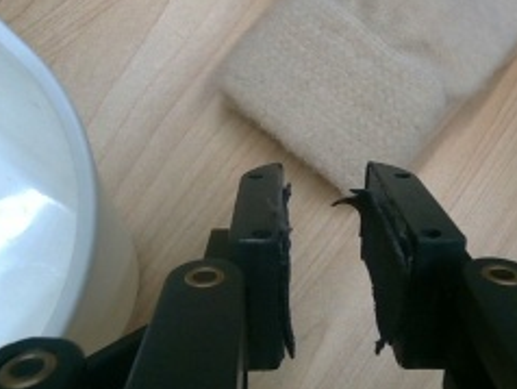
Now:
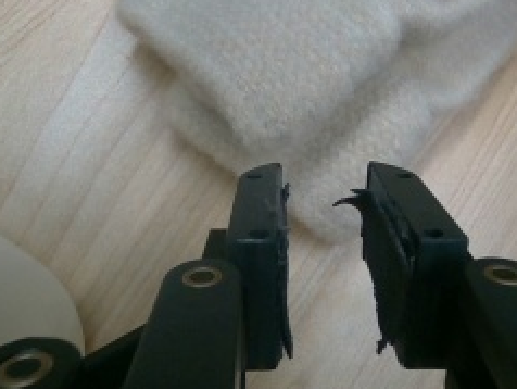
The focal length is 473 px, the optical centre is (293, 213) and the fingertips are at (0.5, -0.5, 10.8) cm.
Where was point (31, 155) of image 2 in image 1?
[96, 115]
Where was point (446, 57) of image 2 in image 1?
[460, 51]
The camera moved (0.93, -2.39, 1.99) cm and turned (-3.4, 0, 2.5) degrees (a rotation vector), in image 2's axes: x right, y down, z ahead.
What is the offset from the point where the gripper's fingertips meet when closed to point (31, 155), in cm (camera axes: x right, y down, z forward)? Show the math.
Same point in image 1: (96, 115)
Lens distortion: small
Corrected for the turn = (96, 115) rotated by (3.4, 0, -2.5) degrees = (89, 94)
Shift in y = 94 - 155 = -61 px
Pixels from centre = 94 - 213 = -119 px
Depth = (focal length × move down - pixels from centre × move ahead) / shift = (473 × (-2.39) - (-119) × 1.99) / (-61) = (-1130.47 - (-236.81)) / (-61) = -893.66 / (-61) = 14.7 cm
Right of the camera = (x - centre x) × depth / focal length = (31 - 293) × 14.7 / 473 = -8.1 cm
Down from the camera = (y - centre y) × depth / focal length = (155 - 213) × 14.7 / 473 = -1.8 cm
Offset = (right, down, depth) - fingertips = (-8.1, -1.8, 14.7) - (0.5, -0.5, 10.8) = (-8.6, -1.3, 3.9) cm
Between the fingers? no
